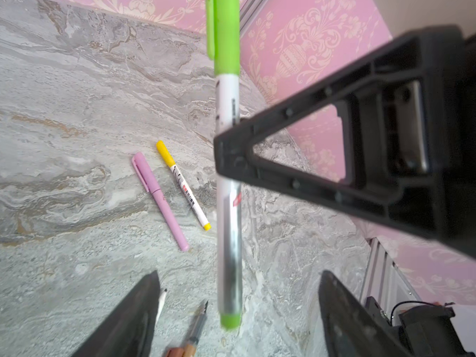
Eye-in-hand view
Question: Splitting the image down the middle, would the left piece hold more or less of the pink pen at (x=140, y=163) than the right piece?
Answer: more

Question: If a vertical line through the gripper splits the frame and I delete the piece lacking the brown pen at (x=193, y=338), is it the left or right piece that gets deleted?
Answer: right

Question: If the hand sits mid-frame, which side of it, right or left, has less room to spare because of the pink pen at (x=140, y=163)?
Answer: left

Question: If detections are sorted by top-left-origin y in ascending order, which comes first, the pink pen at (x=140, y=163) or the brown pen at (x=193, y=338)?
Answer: the pink pen

